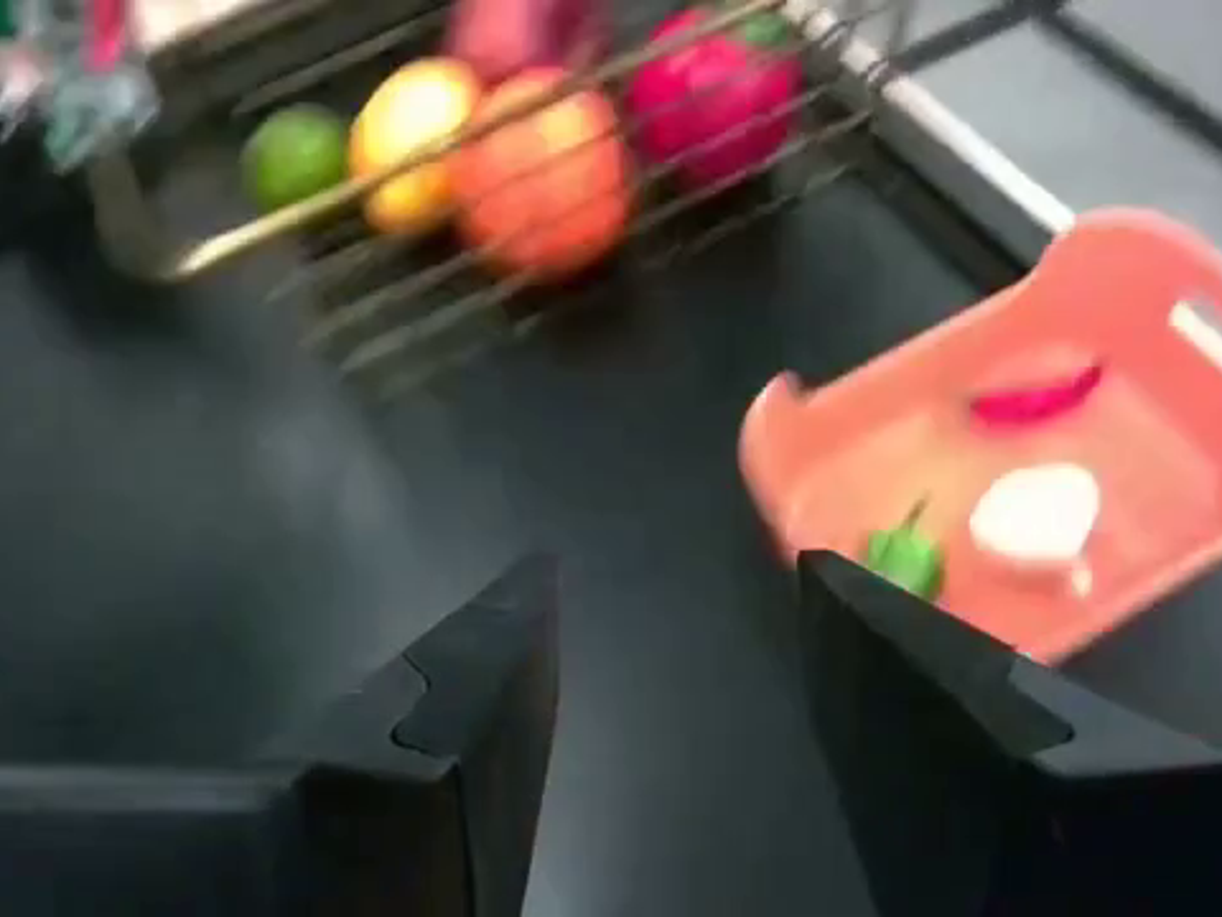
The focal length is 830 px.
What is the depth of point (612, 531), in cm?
29.6
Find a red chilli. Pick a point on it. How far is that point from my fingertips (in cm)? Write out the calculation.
Where the fingertips would meet: at (698, 593), depth: about 10.9 cm
Red chilli: at (1037, 396), depth: about 28.5 cm
Forward = object depth - fingertip depth = 28.5 - 10.9 = 17.6 cm
Right of the fingertips: about 13.5 cm
Down from the fingertips: about -3.8 cm
Straight-line distance = sqrt(forward^2 + right^2 + down^2) = sqrt(17.6^2 + 13.5^2 + (-3.8)^2) = 22.5 cm
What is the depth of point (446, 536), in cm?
30.4
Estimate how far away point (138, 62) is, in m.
0.430
